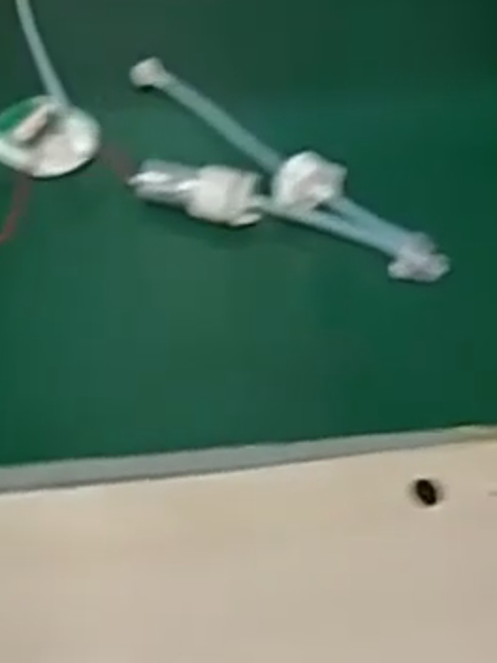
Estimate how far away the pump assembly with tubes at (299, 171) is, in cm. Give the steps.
Edge pixels: (129, 78), (449, 266)
True size ≈ 19.4 cm
Size in pixels = √((449 − 129)² + (266 − 78)²) = 371 px
Focal length ≈ 1150 px
Depth = focal length × true size ÷ size in pixels = 1150 × 19.4 ÷ 371 = 60.1 cm
